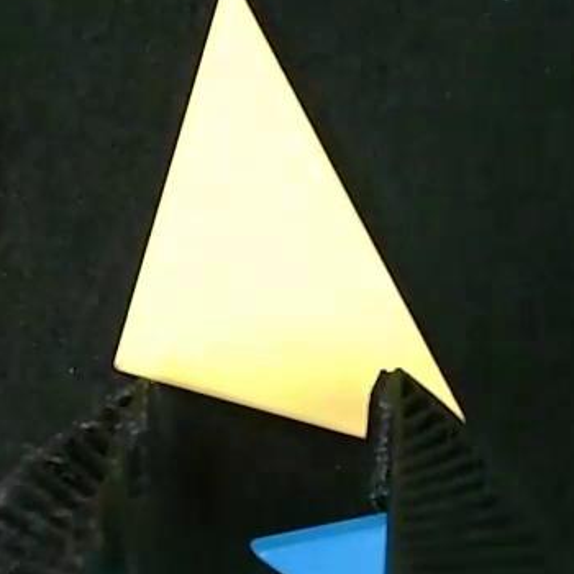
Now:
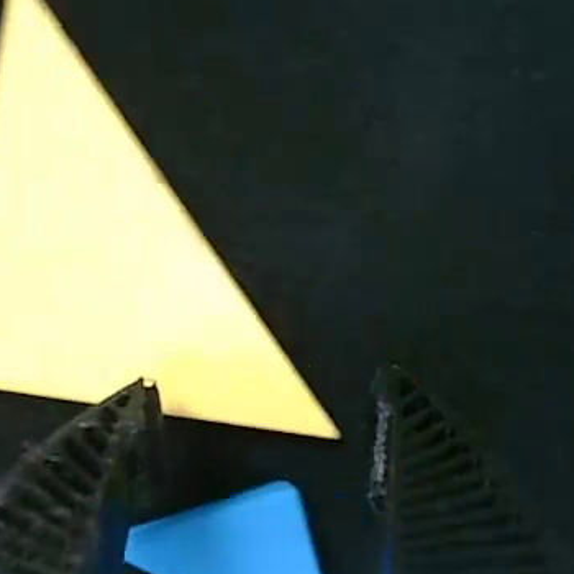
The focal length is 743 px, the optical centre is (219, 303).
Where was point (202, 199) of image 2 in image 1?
[390, 217]
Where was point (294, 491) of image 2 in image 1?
hidden
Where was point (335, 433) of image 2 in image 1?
hidden
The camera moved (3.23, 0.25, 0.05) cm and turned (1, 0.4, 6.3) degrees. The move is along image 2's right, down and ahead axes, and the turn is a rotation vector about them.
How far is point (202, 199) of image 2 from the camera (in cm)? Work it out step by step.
In image 1: (390, 217)
Lens distortion: small
Without the rotation = (390, 217) rotated by (-1, -0.4, -6.3) degrees = (374, 212)
Shift in x = 374 - 202 = 172 px
Pixels from centre = 374 - 219 = 155 px
Depth = (focal length * move right - pixels from centre * move ahead) / shift = (743 * 3.23 - 155 * 0.05) / 172 = (2399.89 - 7.75) / 172 = 2392.14 / 172 = 13.9 cm
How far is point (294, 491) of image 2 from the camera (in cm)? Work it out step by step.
In image 1: hidden, so can't triangulate
Estimated depth ≈ 13.4 cm
